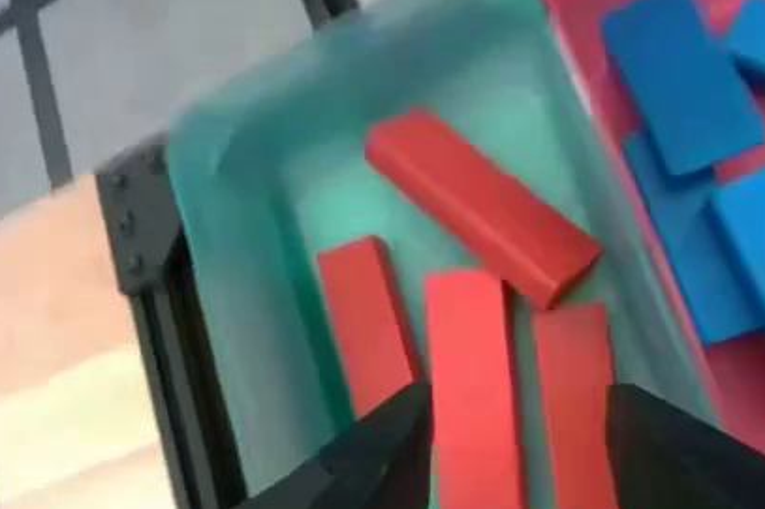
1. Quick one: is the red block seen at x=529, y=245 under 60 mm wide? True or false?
true
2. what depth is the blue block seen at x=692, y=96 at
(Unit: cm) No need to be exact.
19 cm
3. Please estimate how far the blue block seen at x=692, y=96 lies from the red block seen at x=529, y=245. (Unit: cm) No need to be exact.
7 cm
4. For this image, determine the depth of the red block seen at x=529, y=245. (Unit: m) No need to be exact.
0.20 m
